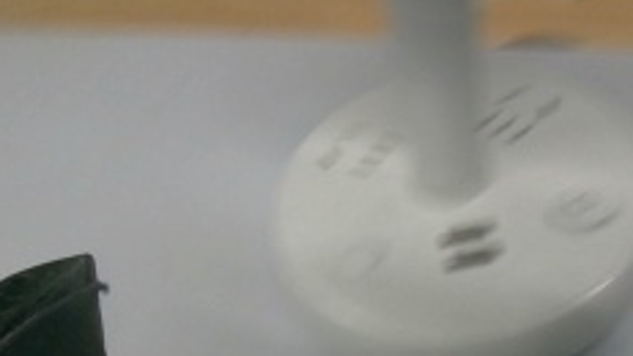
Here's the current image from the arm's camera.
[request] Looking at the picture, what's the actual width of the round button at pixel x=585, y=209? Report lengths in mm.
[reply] 18 millimetres
